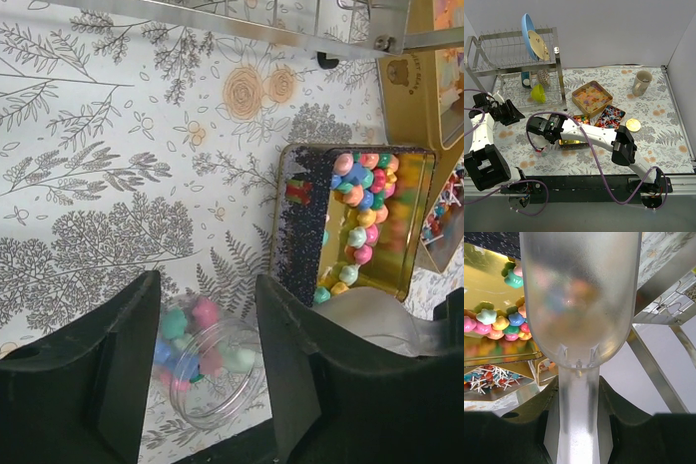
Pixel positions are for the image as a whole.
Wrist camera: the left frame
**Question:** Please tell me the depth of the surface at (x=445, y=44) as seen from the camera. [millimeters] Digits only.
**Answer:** 272

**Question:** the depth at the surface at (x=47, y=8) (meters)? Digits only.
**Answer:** 0.204

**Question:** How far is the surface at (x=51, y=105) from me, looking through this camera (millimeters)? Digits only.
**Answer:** 218

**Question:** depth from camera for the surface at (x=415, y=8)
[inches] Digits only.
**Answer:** 13.2

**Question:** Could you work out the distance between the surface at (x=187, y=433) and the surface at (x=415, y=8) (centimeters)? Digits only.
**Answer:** 42.7

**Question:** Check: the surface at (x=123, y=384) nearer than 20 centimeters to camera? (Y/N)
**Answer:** Y

